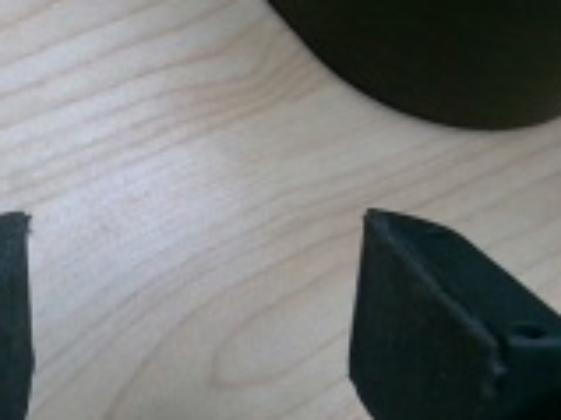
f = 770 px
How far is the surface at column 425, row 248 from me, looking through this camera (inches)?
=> 3.9 inches
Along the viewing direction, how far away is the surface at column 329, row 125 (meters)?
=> 0.171 meters
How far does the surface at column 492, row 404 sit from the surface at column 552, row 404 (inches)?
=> 0.2 inches
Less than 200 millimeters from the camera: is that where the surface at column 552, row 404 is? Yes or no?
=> Yes
